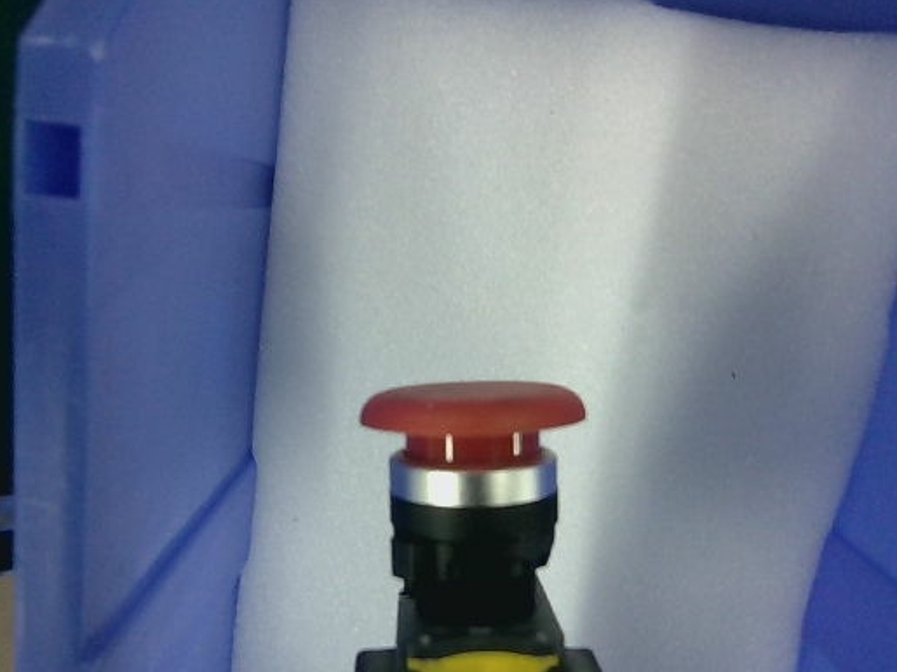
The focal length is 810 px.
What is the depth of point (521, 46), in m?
0.212
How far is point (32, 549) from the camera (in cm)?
12.9
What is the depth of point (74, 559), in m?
0.130
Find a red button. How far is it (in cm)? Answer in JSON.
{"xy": [458, 423], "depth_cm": 13.7}
